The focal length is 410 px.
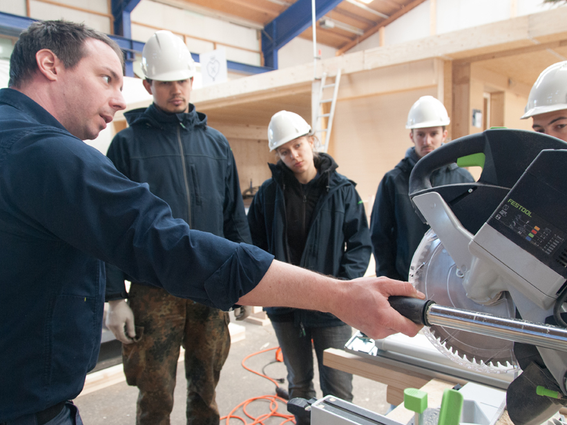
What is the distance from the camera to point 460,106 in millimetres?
3753

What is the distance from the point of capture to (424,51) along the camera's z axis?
3.44m

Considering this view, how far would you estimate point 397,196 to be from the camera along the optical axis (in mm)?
2041

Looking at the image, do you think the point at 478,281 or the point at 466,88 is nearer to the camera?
the point at 478,281

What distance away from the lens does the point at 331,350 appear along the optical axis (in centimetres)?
141

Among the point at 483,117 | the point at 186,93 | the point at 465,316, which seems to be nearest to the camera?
the point at 465,316

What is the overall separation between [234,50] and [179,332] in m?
10.9

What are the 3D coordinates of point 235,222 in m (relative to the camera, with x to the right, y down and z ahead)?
(-0.24, 0.05, 2.05)

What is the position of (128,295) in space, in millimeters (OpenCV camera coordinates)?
(-673, 362, 1782)

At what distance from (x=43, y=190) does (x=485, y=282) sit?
804 millimetres

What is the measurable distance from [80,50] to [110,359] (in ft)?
8.81

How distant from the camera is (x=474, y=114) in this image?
12.2 feet

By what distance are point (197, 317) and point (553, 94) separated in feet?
5.57

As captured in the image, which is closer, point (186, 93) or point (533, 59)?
point (186, 93)

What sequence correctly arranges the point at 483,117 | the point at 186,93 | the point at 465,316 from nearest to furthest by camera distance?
1. the point at 465,316
2. the point at 186,93
3. the point at 483,117

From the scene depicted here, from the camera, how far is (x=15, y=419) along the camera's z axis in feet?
2.72

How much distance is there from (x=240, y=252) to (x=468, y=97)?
3560 mm

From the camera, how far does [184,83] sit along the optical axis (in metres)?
1.95

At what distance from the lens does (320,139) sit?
14.2 ft

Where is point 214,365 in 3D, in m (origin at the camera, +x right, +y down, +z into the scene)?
(-0.33, 0.73, 1.94)

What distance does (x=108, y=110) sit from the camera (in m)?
1.04

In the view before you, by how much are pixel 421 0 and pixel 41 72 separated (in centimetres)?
1105

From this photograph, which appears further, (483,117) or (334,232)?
(483,117)
